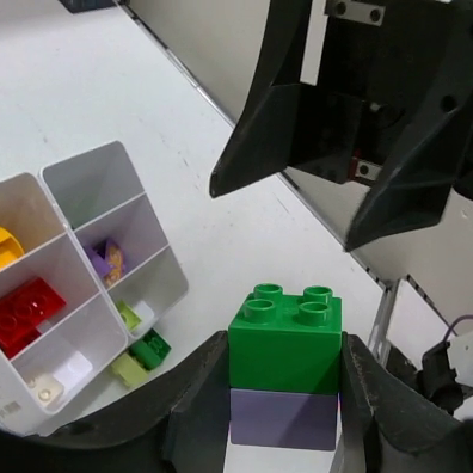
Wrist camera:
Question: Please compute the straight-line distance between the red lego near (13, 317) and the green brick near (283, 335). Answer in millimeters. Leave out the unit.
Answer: 338

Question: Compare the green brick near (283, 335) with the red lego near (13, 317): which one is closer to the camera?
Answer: green brick

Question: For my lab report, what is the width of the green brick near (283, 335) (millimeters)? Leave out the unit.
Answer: 31

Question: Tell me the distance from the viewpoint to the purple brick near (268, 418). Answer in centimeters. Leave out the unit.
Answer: 13.5

